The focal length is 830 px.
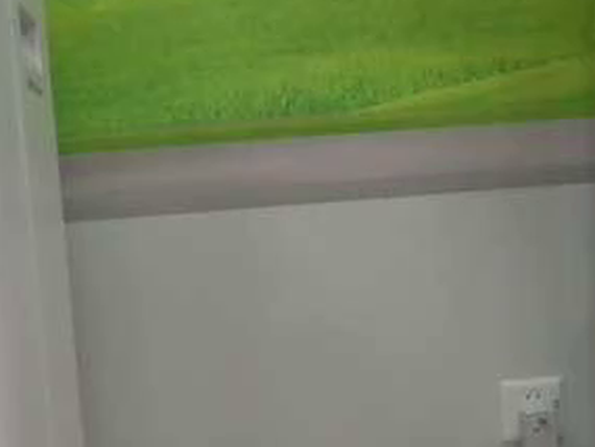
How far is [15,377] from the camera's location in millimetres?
593

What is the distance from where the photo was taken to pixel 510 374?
1.07 meters

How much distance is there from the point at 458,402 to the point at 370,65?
17.66 inches

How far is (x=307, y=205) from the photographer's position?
1054mm

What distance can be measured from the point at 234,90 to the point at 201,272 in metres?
0.23

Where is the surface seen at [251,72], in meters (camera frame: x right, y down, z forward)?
(-0.057, -0.186, 1.049)

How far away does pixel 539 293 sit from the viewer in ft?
3.54

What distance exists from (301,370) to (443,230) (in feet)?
0.84

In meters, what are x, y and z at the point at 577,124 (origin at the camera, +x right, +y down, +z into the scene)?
(0.362, -0.126, 1.081)

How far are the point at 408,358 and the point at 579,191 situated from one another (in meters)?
0.31

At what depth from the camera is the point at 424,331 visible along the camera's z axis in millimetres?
1066

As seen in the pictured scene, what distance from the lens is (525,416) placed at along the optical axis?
41.41 inches

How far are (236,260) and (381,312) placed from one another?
0.647 feet

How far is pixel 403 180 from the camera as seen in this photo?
1.06 meters

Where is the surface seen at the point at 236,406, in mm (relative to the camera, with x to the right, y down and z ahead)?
(-78, 237, 1047)

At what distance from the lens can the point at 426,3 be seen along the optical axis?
3.498ft

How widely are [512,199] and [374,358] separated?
27.2 cm

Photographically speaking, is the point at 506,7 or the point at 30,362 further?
the point at 506,7

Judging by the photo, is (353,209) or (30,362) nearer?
(30,362)

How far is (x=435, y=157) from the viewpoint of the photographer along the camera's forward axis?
3.500 ft
